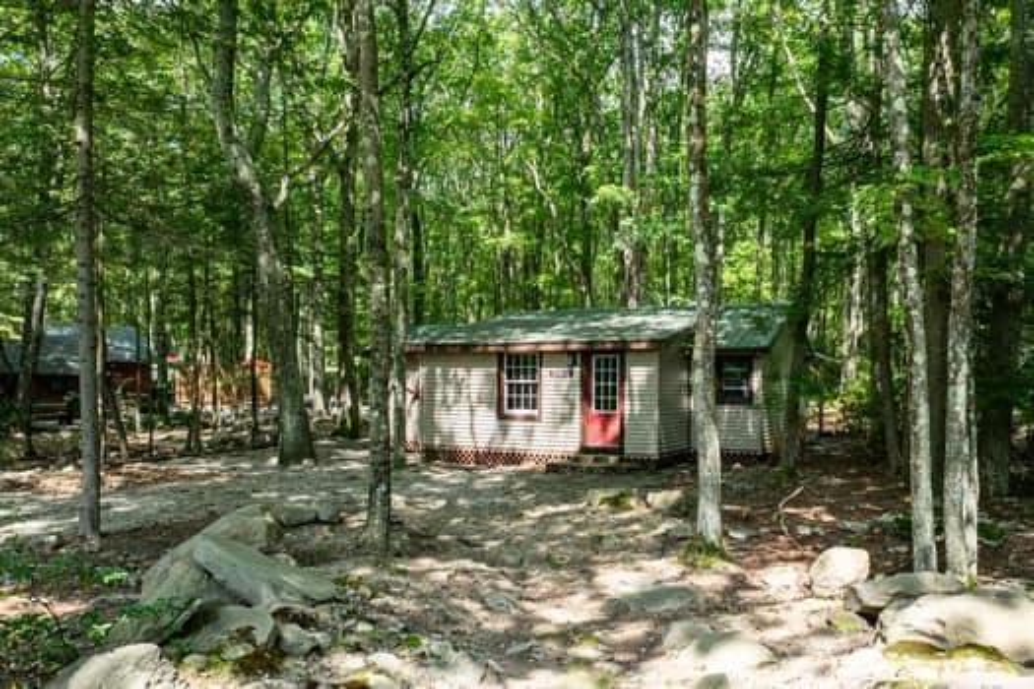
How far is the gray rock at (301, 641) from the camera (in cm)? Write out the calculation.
Endpoints: (278, 639), (330, 639)
True size ≈ 39.0 cm
Size in the image = 330 - 278 = 52 px
Focal length ≈ 760 px
Distance = focal length · true size / size in the image = 760 · 39.0 / 52 = 570.0 cm
